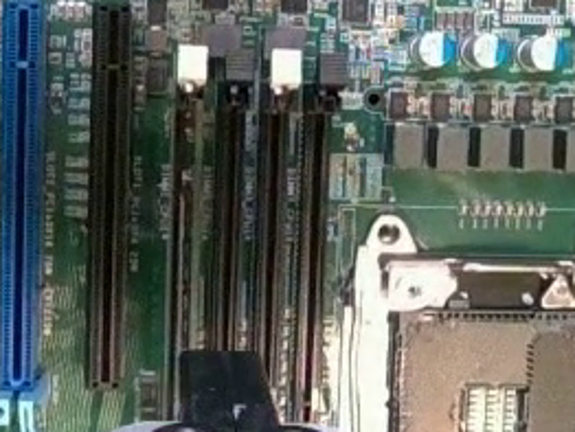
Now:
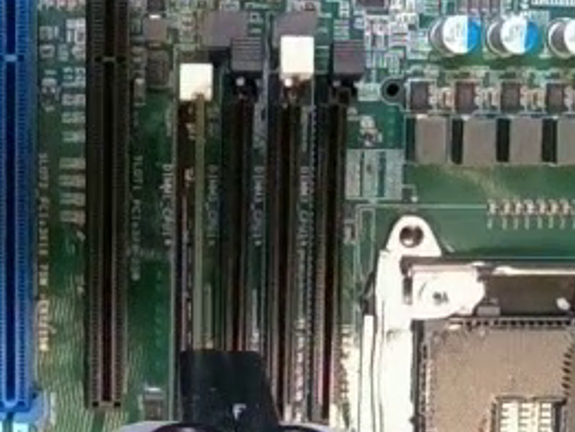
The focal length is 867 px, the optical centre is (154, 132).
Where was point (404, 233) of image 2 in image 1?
[383, 231]
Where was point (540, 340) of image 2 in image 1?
[506, 332]
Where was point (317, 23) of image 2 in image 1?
[305, 36]
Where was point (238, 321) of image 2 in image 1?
[228, 310]
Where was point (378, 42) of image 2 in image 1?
[361, 55]
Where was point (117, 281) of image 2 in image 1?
[117, 272]
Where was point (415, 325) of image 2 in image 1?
[392, 317]
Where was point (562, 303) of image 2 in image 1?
[527, 298]
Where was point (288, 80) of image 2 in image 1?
[278, 88]
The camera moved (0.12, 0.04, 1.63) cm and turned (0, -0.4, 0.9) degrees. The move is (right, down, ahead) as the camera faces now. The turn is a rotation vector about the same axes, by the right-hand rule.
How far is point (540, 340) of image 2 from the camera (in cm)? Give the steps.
In image 1: (506, 332)
Lens distortion: small
Corrected for the turn = (506, 332) rotated by (0, 0.4, -0.9) degrees = (516, 327)
Disparity in x = 516 - 540 = -24 px
Pixels from centre = 516 - 154 = 362 px
Depth = (focal length × move right - pixels from centre × move ahead) / disparity = (867 × 0.12 - 362 × 1.63) / (-24) = (104.04 - 590.06) / (-24) = -486.02 / (-24) = 20.3 cm
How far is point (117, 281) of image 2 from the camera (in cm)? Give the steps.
In image 1: (117, 272)
Lens distortion: small
Corrected for the turn = (117, 272) rotated by (0, 0.4, -0.9) degrees = (125, 272)
Disparity in y = 272 - 281 = -9 px, too small to triangulate
Estimated depth ≈ 18.5 cm
